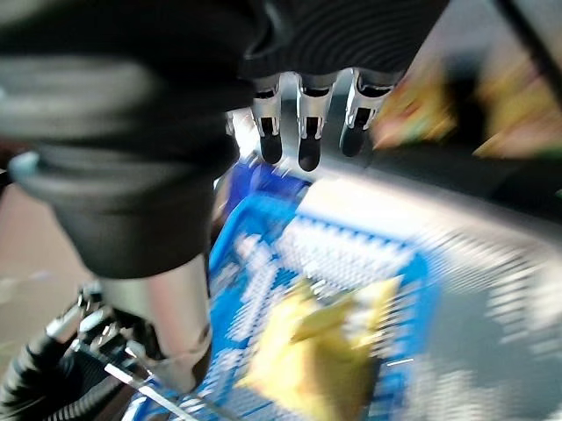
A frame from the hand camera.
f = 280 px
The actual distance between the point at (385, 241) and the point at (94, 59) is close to 41.3 cm.
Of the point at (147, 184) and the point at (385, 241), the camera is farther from the point at (385, 241).
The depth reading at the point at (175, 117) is 5.3 cm.
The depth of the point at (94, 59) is 4.3 cm.
